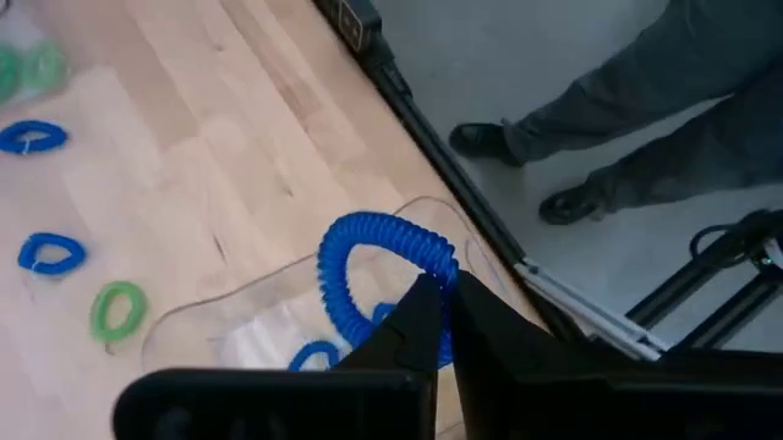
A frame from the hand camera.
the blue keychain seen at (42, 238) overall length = 58 mm
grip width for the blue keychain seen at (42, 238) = 38 mm
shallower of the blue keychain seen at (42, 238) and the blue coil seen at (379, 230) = the blue coil
